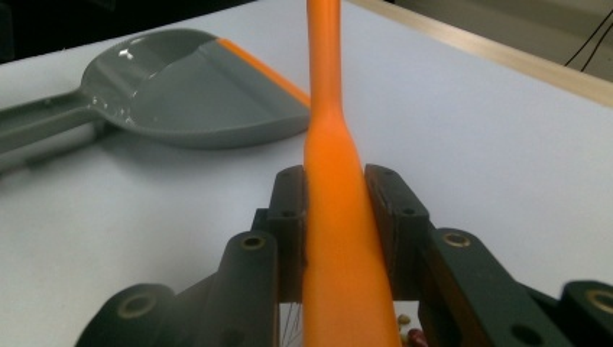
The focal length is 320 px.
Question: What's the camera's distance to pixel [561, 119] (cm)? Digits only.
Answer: 25.3

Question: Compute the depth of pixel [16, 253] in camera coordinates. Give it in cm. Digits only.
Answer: 16.8

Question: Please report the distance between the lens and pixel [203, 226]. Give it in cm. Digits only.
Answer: 18.1

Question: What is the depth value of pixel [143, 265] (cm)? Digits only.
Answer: 16.4

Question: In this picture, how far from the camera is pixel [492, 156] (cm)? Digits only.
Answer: 22.2

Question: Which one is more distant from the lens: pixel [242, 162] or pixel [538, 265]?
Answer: pixel [242, 162]

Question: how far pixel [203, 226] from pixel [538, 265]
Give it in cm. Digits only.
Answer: 18.4

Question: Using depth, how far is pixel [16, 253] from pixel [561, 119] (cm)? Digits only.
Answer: 38.3

